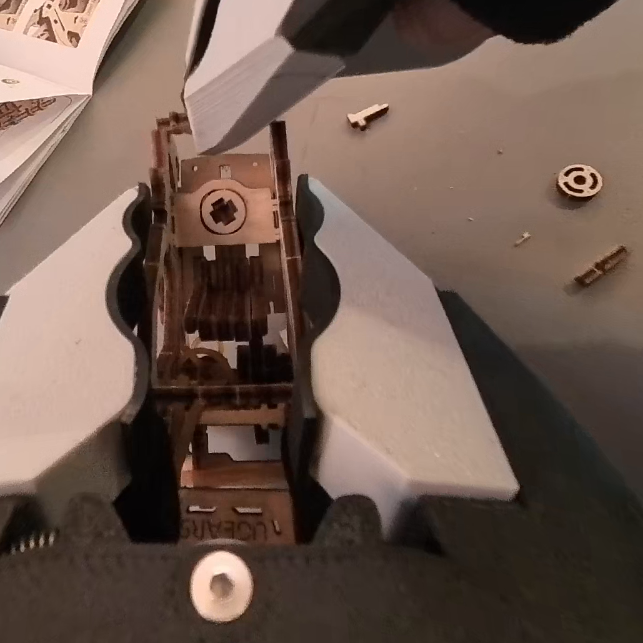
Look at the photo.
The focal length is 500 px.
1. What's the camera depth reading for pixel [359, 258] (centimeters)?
10 cm.
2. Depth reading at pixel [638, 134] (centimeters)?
19 cm.
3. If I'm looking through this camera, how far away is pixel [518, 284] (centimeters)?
18 cm.
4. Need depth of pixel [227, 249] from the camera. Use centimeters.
14 cm.
